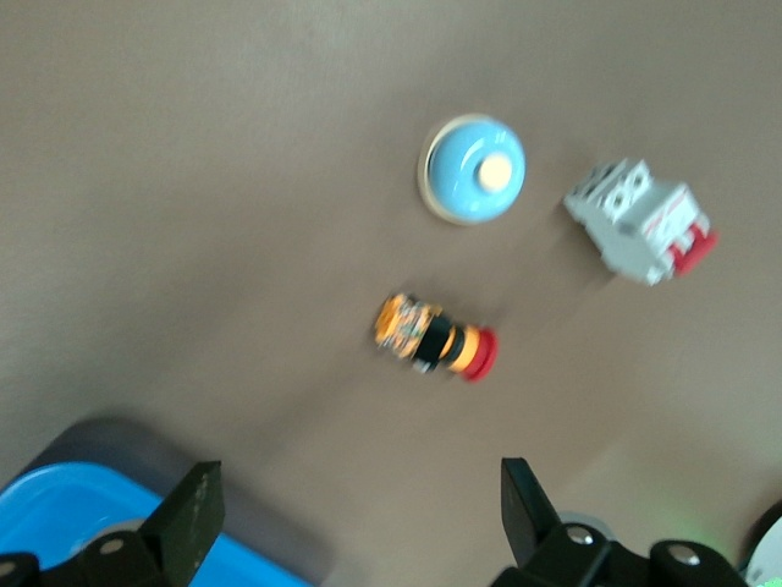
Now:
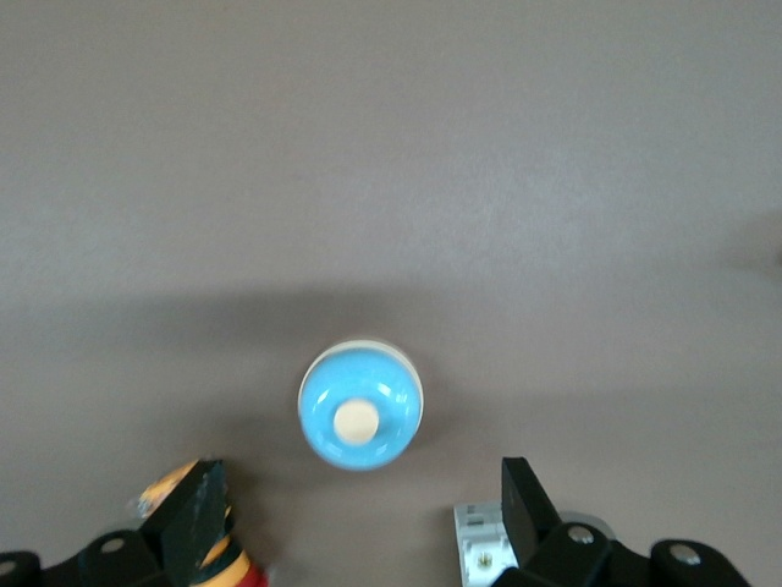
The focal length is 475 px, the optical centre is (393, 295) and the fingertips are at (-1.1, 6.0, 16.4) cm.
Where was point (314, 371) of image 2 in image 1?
[433, 164]
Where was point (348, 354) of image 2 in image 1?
[452, 134]
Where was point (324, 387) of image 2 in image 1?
[457, 164]
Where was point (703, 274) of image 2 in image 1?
out of view
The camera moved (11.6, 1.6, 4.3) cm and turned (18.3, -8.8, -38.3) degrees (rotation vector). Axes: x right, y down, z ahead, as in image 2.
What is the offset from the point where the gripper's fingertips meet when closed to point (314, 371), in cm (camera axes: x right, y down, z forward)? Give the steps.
Same point in image 1: (433, 164)
Lens distortion: small
Corrected for the turn = (433, 164) rotated by (-18.3, 8.8, 38.3) degrees = (526, 384)
Parallax in x = 526 - 314 = 212 px
Pixels from centre = 526 - 393 = 133 px
Depth = (focal length × move right - pixels from centre × move ahead) / parallax = (475 × 11.6 - 133 × 4.3) / 212 = (5510 - 571.9) / 212 = 4938.1 / 212 = 23.3 cm
Right of the camera = (x - centre x) × depth / focal length = (314 - 393) × 23.3 / 475 = -3.9 cm
Down from the camera = (y - centre y) × depth / focal length = (371 - 295) × 23.3 / 475 = 3.7 cm
From the fingertips = (right, down, depth) - fingertips = (-3.9, 3.7, 23.3) - (-1.1, 6.0, 16.4) = (-2.8, -2.3, 6.9) cm
Would the fingertips close on that exact spot? no
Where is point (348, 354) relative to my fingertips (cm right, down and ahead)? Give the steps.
Same point in image 1: (452, 134)
Lens distortion: small
Corrected for the turn = (452, 134) rotated by (-18.3, 8.8, 38.3) degrees = (559, 372)
Parallax in x = 559 - 348 = 211 px
Pixels from centre = 559 - 393 = 166 px
Depth = (focal length × move right - pixels from centre × move ahead) / parallax = (475 × 11.6 - 166 × 4.3) / 211 = (5510 - 713.8) / 211 = 4796.2 / 211 = 22.7 cm
Right of the camera = (x - centre x) × depth / focal length = (348 - 393) × 22.7 / 475 = -2.2 cm
Down from the camera = (y - centre y) × depth / focal length = (354 - 295) × 22.7 / 475 = 2.8 cm
From the fingertips = (right, down, depth) - fingertips = (-2.2, 2.8, 22.7) - (-1.1, 6.0, 16.4) = (-1.1, -3.2, 6.3) cm
Would the fingertips close on that exact spot? no
